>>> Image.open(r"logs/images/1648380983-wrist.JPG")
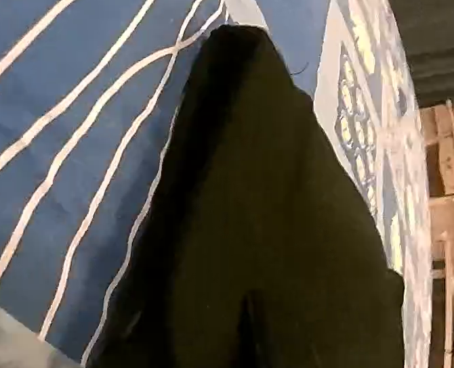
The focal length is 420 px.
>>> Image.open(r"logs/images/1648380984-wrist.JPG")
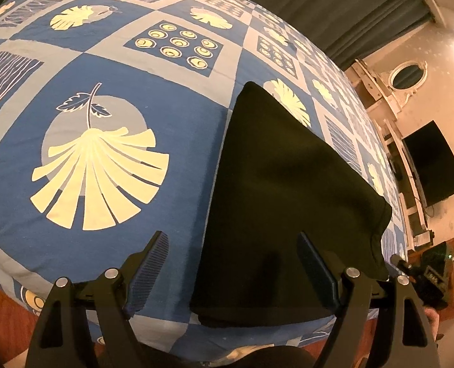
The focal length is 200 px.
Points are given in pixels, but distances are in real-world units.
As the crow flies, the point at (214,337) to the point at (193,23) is 53.1 centimetres.
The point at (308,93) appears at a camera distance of 45.0 centimetres.
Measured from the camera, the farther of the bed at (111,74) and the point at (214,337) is the bed at (111,74).
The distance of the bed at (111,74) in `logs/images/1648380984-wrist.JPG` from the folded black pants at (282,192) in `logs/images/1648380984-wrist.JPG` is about 22.9 centimetres.
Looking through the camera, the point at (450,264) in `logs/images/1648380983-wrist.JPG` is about 224.5 centimetres away.
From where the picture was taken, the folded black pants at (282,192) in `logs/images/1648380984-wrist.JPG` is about 16.3 centimetres away.
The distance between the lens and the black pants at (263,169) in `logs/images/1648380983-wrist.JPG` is 13.7 centimetres.
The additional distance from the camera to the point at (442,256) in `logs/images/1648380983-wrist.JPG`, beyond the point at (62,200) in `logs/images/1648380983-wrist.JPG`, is 225.5 centimetres.
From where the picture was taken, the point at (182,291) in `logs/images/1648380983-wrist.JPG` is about 9.8 centimetres away.
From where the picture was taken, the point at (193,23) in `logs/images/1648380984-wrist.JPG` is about 32.1 centimetres away.
